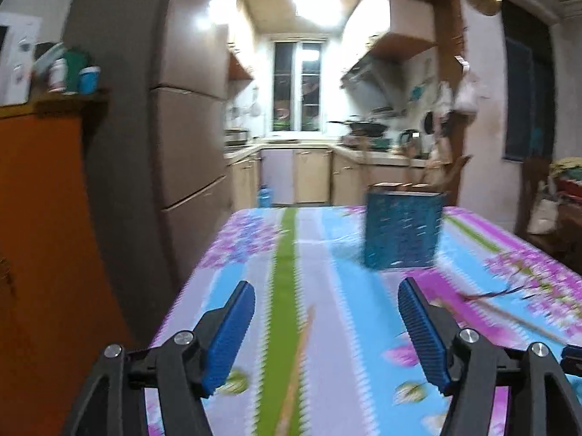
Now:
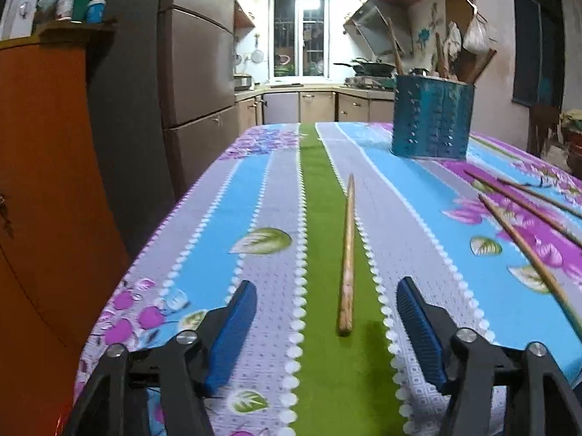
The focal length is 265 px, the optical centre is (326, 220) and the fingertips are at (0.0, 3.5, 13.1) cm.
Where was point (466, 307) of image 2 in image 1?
out of view
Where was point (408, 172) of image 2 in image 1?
[368, 294]
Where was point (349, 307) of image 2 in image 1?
out of view
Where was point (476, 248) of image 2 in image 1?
[400, 396]
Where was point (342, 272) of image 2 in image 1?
[277, 421]
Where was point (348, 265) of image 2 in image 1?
[283, 415]
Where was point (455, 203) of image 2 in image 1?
[399, 339]
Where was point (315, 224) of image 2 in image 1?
[271, 365]
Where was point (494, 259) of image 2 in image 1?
[413, 407]
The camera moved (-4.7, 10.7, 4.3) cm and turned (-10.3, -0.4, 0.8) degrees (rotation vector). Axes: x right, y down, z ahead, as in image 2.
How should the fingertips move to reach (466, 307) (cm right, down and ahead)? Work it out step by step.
Same point in image 1: out of view, so can't triangulate
Estimated depth ≈ 13.9 cm
Right of the camera ≈ 8.5 cm
Down from the camera ≈ 5.3 cm
Offset = (right, down, depth) − fingertips = (8.5, 5.3, 13.9) − (0.0, 3.5, 13.1) = (8.5, 1.8, 0.8) cm
Between the fingers? no
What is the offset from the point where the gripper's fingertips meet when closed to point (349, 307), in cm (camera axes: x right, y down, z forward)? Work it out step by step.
Same point in image 1: out of view, so can't triangulate
Estimated depth ≈ 13.9 cm
Right of the camera ≈ 1.2 cm
Down from the camera ≈ 4.8 cm
Offset = (right, down, depth) − fingertips = (1.2, 4.8, 13.9) − (0.0, 3.5, 13.1) = (1.2, 1.3, 0.8) cm
Between the fingers? maybe
